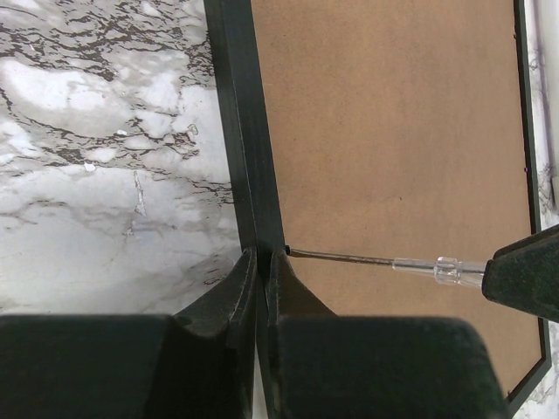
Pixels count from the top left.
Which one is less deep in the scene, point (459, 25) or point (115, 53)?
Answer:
Point (115, 53), by the look of it.
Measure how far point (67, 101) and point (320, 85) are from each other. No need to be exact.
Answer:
Straight line: 0.11 m.
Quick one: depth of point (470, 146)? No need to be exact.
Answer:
Looks like 0.27 m.
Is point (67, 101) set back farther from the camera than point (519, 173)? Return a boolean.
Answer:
False
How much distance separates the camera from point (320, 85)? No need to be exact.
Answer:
Around 0.18 m.
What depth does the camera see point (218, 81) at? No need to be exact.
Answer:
The depth is 0.15 m.
